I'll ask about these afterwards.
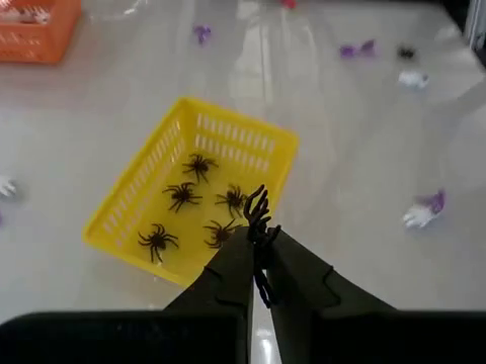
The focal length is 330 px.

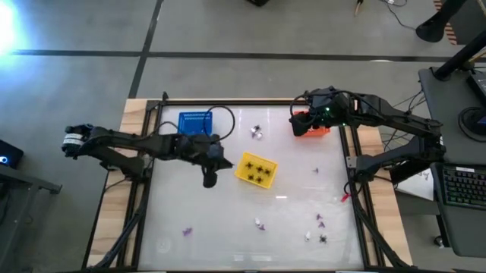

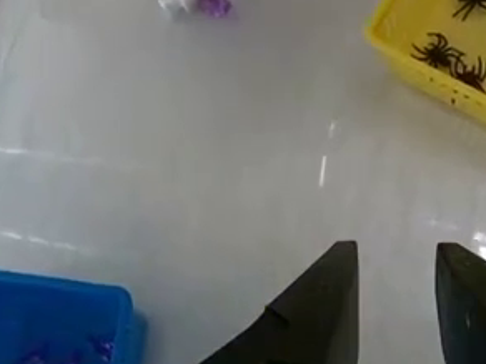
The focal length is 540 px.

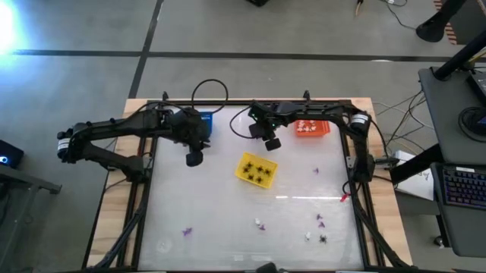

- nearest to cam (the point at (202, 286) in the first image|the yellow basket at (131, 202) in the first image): the point at (202, 286) in the first image
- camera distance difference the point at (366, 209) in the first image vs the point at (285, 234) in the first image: 21.2 centimetres
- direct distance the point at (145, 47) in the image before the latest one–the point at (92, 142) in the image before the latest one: 6.9 centimetres
